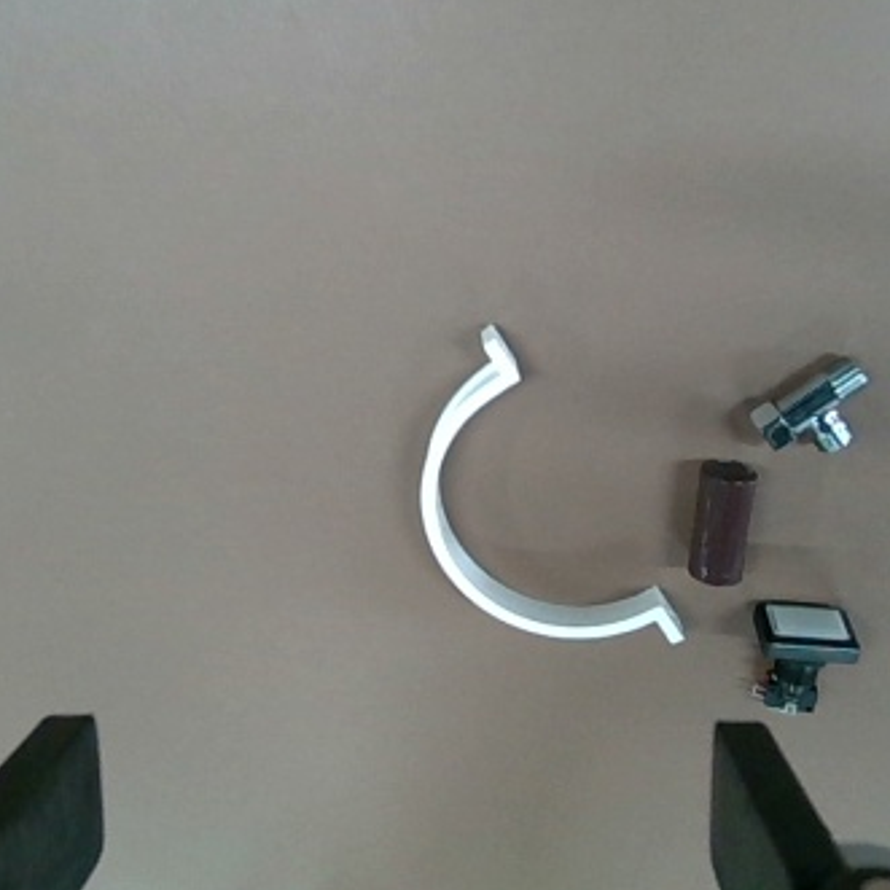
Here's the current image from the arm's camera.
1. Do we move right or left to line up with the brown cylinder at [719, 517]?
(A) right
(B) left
A
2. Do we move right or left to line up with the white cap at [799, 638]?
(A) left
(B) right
B
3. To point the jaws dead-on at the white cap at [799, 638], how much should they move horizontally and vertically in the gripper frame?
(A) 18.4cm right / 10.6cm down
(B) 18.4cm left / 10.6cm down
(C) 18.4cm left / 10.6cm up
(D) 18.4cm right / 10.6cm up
A
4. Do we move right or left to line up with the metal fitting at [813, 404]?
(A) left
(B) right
B
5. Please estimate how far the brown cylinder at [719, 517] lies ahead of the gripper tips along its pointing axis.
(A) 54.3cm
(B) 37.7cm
B
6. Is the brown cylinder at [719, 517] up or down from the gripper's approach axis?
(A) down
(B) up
A
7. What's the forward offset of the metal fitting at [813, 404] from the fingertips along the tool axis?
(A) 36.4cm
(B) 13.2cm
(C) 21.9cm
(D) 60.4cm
A
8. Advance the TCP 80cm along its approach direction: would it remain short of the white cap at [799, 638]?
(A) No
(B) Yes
A
